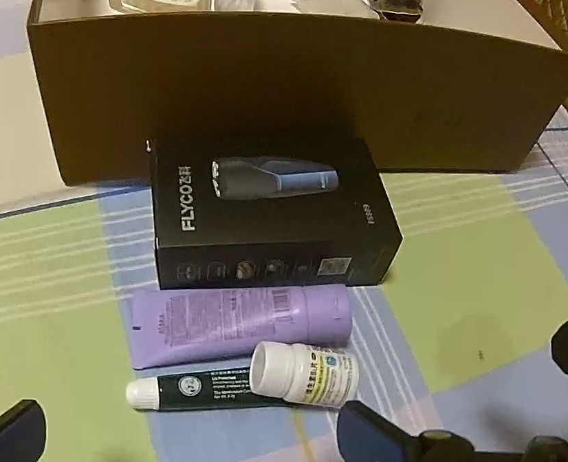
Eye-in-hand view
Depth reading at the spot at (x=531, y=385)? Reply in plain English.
The camera is 11.4 in from the spot at (x=531, y=385).

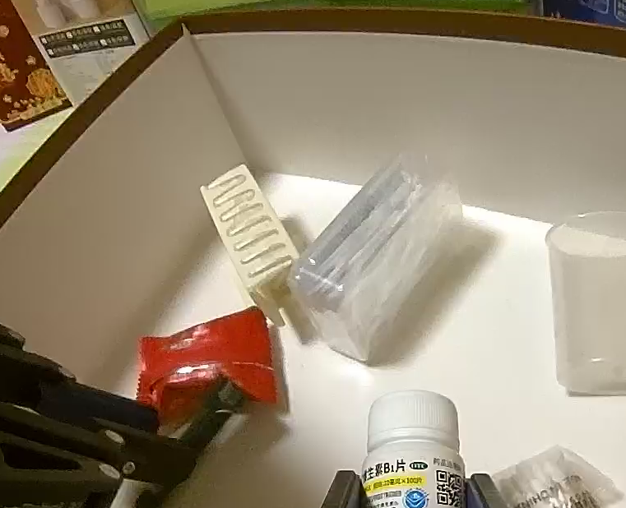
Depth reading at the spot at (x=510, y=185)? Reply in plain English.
The camera is 11.1 in from the spot at (x=510, y=185).

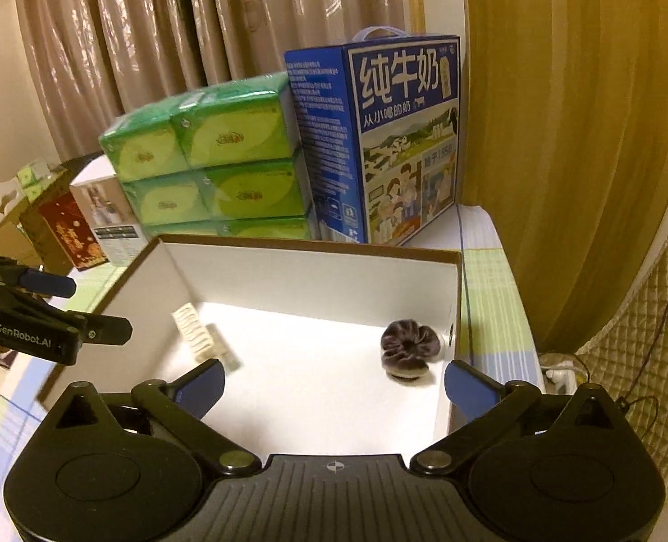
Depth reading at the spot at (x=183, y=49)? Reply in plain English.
The camera is 38.1 in from the spot at (x=183, y=49).

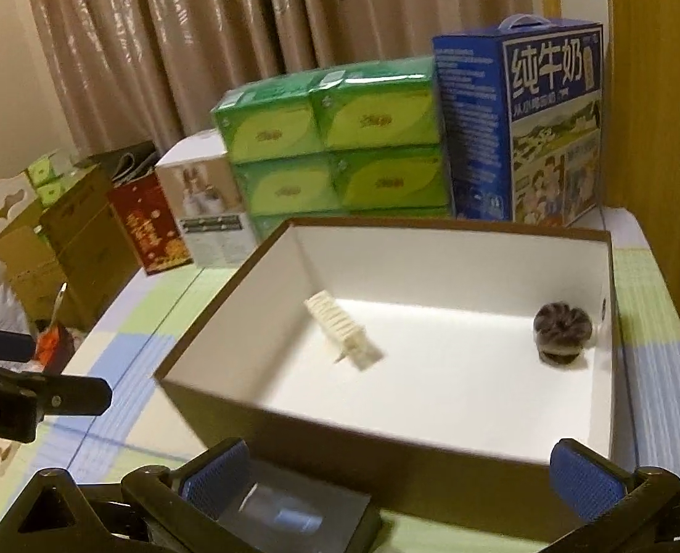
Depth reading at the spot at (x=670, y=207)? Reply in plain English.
The camera is 22.6 in from the spot at (x=670, y=207).

